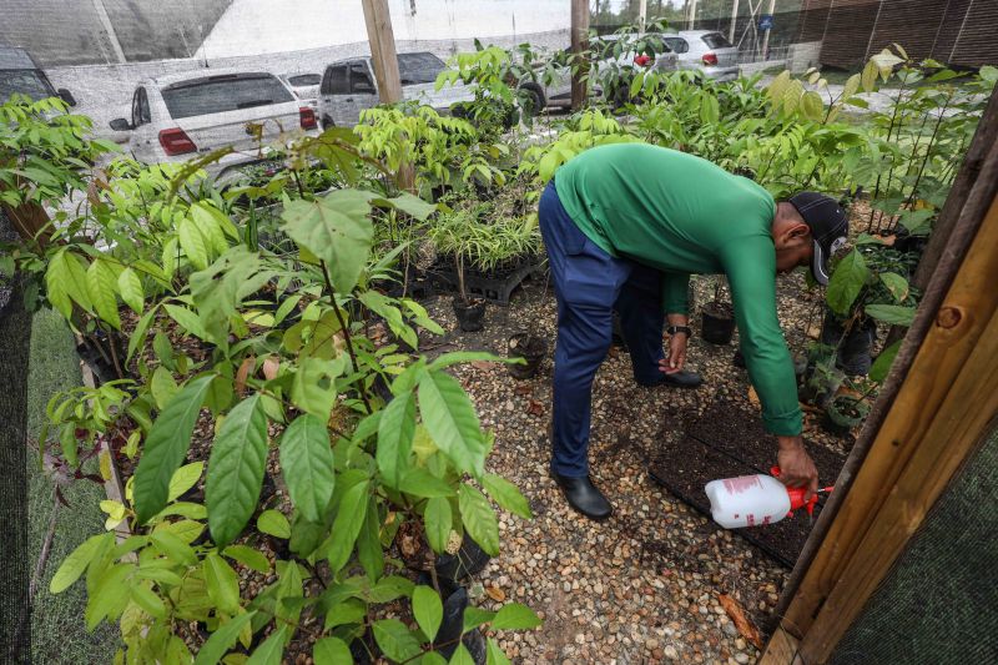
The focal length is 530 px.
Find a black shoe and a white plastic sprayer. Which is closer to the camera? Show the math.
Black shoe: at (676, 379), depth ≈ 210.5 cm
White plastic sprayer: at (756, 499), depth ≈ 129.6 cm
Compare the depths: 129.6 < 210.5
Closer to the camera: white plastic sprayer
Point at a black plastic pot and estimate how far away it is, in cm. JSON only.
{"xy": [458, 626], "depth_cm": 119.4}
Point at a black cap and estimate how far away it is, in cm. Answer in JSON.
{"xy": [822, 228], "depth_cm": 130.3}
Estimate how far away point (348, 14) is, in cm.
301.1
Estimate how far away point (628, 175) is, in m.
1.478
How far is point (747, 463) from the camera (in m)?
1.734
